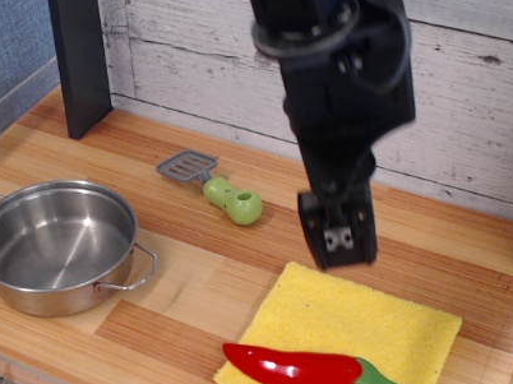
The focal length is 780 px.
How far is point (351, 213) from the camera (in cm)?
30.6
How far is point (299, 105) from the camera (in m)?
0.297
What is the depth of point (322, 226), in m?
0.311
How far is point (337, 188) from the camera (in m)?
0.288
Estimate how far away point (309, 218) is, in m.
0.308
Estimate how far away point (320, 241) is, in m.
0.319
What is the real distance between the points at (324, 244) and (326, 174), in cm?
4.6
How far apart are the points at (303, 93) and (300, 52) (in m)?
0.023
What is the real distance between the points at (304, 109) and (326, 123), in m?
0.011
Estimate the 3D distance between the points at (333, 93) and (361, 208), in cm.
4.5
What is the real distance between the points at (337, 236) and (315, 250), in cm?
2.5
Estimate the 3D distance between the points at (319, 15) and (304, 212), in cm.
7.6
